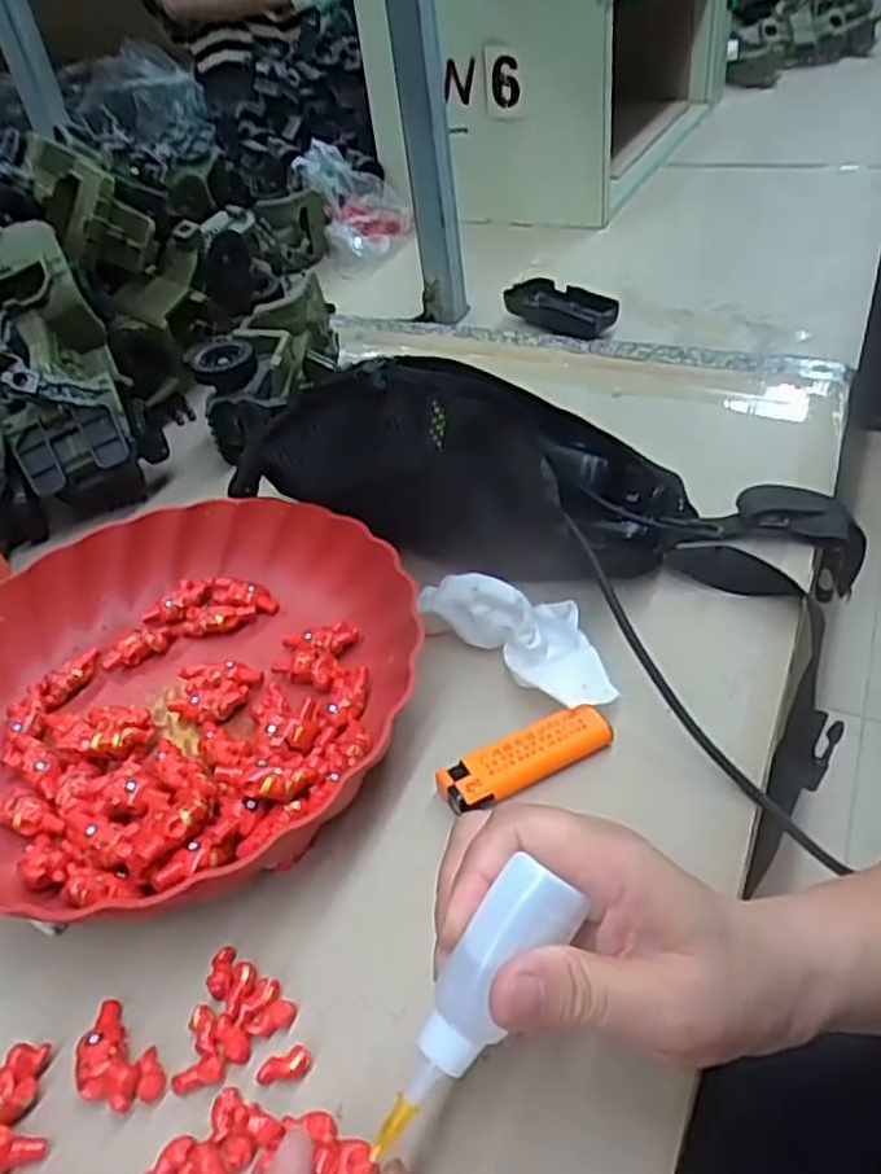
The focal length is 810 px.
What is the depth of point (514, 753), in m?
0.35
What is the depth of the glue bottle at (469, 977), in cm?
23.0
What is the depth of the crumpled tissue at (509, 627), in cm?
41.0
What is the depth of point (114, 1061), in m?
0.28
